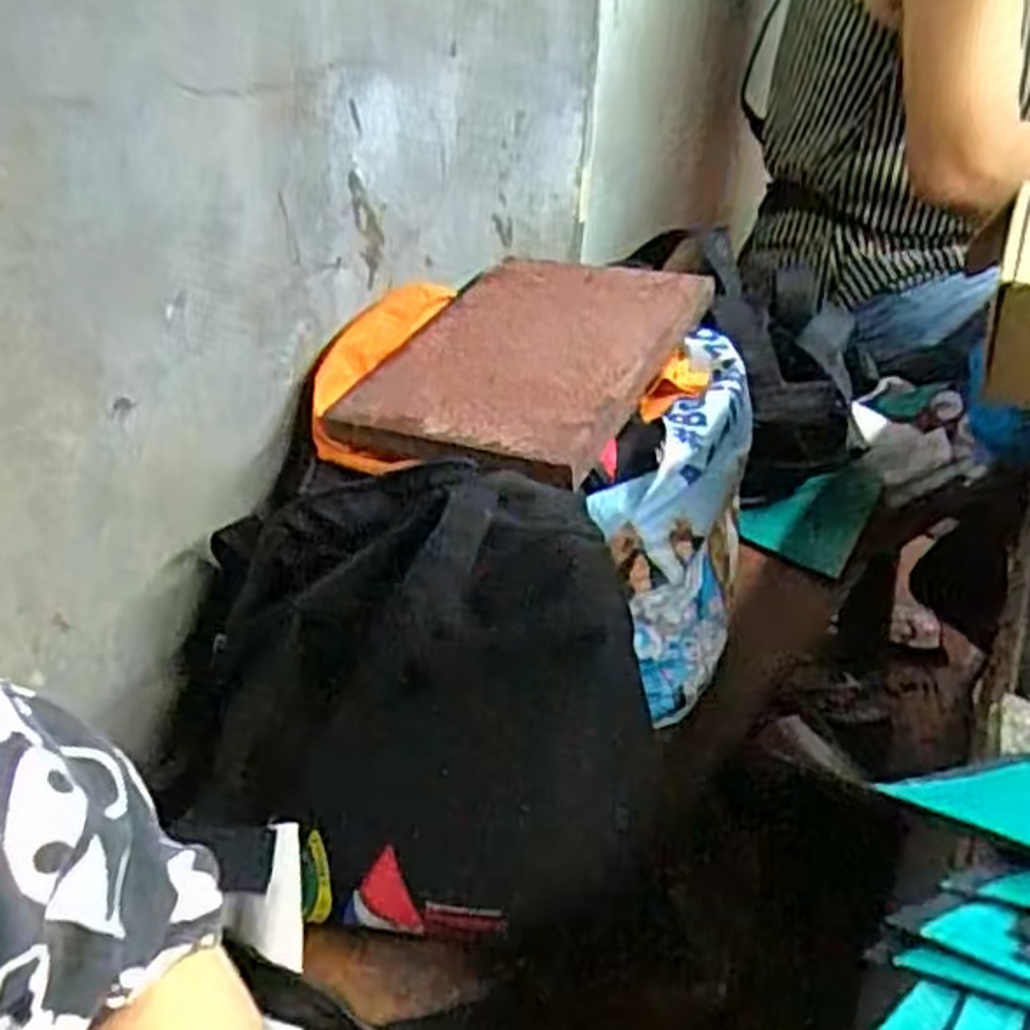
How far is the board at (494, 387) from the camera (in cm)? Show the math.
Opposite edges: (328, 432), (708, 282)
Actual size ≈ 29.7 cm
Size in pixels = √((708 - 328)² + (432 - 282)²) = 409 px
Focal length ≈ 1050 px
Distance = focal length × actual size / size in pixels = 1050 × 29.7 / 409 = 76.2 cm
